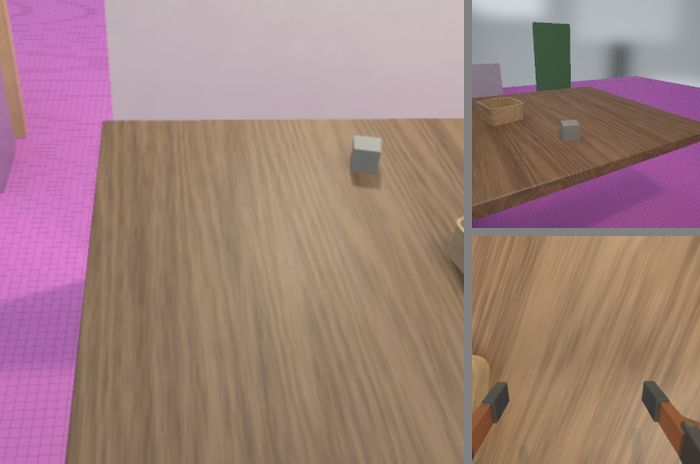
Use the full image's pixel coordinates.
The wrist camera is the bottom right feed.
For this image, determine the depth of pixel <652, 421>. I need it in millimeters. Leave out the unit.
201
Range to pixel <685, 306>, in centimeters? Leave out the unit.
19.5
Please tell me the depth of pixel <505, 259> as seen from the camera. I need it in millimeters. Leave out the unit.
221
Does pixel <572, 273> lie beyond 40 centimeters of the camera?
no
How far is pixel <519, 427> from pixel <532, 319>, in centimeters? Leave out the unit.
12.2
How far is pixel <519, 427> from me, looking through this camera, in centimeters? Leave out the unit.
22.2
